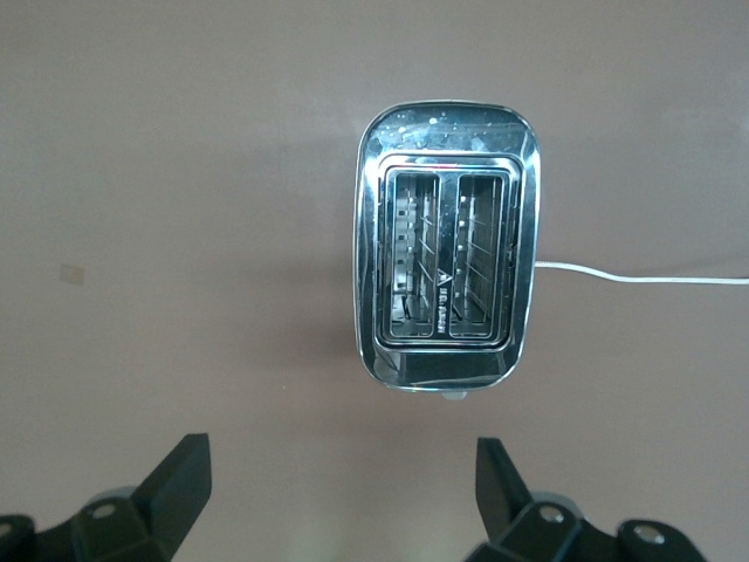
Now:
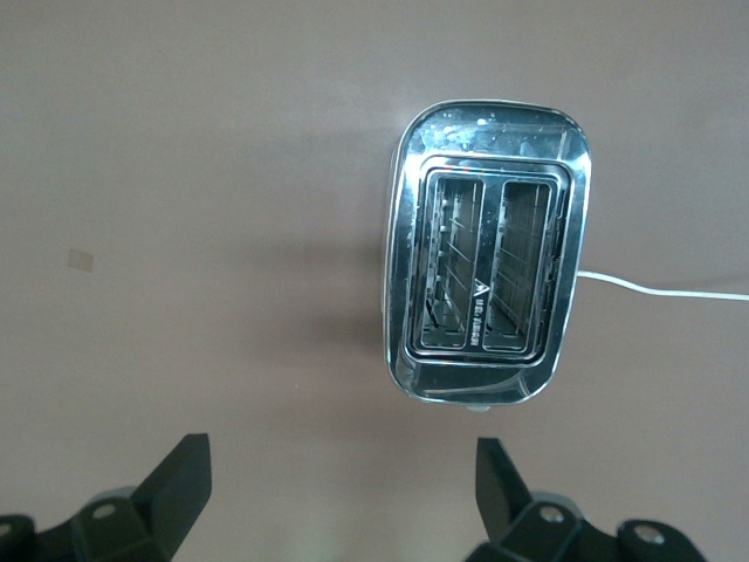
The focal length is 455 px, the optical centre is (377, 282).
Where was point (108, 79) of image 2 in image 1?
[91, 100]
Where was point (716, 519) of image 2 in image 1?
[704, 501]
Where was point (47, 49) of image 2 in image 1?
[33, 76]
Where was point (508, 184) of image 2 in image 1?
[464, 178]
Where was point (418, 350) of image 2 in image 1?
[388, 340]
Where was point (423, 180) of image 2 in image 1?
[382, 178]
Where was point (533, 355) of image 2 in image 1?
[499, 340]
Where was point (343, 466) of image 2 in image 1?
[333, 465]
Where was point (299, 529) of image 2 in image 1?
[293, 530]
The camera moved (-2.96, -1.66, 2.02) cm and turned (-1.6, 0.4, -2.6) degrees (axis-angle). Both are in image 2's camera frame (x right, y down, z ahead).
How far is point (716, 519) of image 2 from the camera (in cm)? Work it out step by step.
In image 1: (704, 501)
Lens distortion: small
With the camera's turn undone = (704, 501) rotated by (1.6, -0.4, 2.6) degrees = (685, 499)
Disparity in x = 685 - 716 = -31 px
Pixels from centre = 685 - 377 = 308 px
Depth = (focal length * move right - pixels from centre * move ahead) / disparity = (455 * (-2.96) - 308 * 2.02) / (-31) = (-1346.8 - 622.16) / (-31) = -1968.96 / (-31) = 63.5 cm
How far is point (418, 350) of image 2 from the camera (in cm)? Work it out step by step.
In image 1: (388, 340)
Lens distortion: small
With the camera's turn undone = (388, 340) rotated by (1.6, -0.4, 2.6) degrees = (382, 327)
Disparity in x = 382 - 418 = -36 px
Pixels from centre = 382 - 377 = 5 px
Depth = (focal length * move right - pixels from centre * move ahead) / disparity = (455 * (-2.96) - 5 * 2.02) / (-36) = (-1346.8 - 10.1) / (-36) = -1356.9 / (-36) = 37.7 cm
